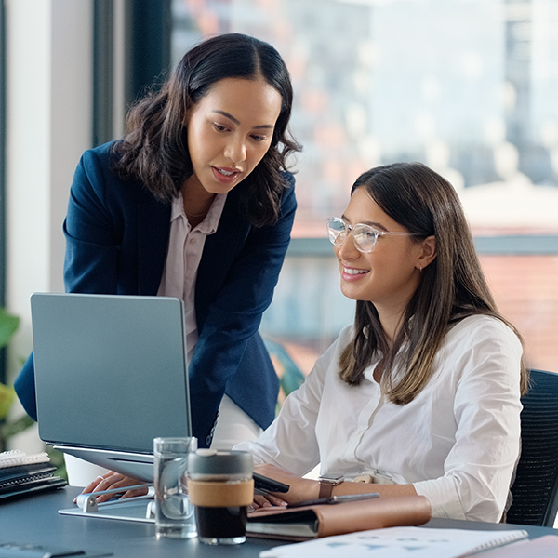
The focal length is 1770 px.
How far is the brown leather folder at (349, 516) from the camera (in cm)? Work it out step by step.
Opposite edges: (246, 528), (431, 512)
Actual size across the line of sight ~ 25.0 cm
Size in the image = sqrt((431 - 246)**2 + (528 - 512)**2) = 186 px
Distance from the camera = focal length * actual size / size in the image = 1770 * 25.0 / 186 = 237.9 cm
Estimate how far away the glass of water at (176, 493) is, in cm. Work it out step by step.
Opposite edges: (175, 437), (175, 538)
Actual size across the line of sight ~ 13.9 cm
Size in the image = 538 - 437 = 101 px
Distance from the camera = focal length * actual size / size in the image = 1770 * 13.9 / 101 = 243.6 cm
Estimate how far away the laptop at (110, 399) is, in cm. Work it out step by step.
Opposite edges: (136, 296), (136, 480)
Actual size across the line of sight ~ 26.5 cm
Size in the image = 480 - 296 = 184 px
Distance from the camera = focal length * actual size / size in the image = 1770 * 26.5 / 184 = 254.9 cm
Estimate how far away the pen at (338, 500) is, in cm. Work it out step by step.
Opposite edges: (286, 507), (378, 493)
Actual size across the line of sight ~ 12.9 cm
Size in the image = sqrt((378 - 286)**2 + (507 - 493)**2) = 93 px
Distance from the camera = focal length * actual size / size in the image = 1770 * 12.9 / 93 = 245.5 cm
